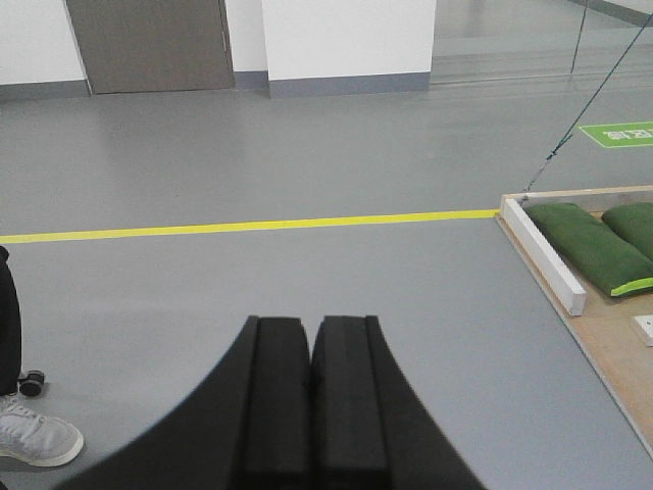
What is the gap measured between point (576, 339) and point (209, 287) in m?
1.028

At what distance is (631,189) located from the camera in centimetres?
172.3

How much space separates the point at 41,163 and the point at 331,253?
5.256ft

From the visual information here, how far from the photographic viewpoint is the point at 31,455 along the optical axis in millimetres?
1047

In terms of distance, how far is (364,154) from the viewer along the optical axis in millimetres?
2313

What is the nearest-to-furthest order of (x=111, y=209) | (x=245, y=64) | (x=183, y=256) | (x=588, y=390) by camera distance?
(x=588, y=390)
(x=183, y=256)
(x=111, y=209)
(x=245, y=64)

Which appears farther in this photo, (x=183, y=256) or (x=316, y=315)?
(x=183, y=256)

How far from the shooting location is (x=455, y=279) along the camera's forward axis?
151.2 centimetres

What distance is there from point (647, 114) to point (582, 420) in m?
2.045

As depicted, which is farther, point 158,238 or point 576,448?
point 158,238

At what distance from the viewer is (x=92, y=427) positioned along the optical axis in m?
1.146

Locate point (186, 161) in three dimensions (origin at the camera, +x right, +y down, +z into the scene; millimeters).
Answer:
(-599, -280, 2355)

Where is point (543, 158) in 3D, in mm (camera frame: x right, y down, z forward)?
(988, -270, 2170)

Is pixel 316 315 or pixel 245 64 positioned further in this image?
pixel 245 64

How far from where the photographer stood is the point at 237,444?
0.081m

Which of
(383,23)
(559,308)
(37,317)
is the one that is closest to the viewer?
(559,308)

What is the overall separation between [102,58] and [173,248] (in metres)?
1.985

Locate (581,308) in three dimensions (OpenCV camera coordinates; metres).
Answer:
(0.699, 0.229, 1.318)

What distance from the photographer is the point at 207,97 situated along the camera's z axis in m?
3.125

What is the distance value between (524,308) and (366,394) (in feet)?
4.672

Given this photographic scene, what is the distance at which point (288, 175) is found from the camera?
7.155 ft

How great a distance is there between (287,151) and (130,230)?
2.764ft

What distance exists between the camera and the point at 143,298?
1521mm
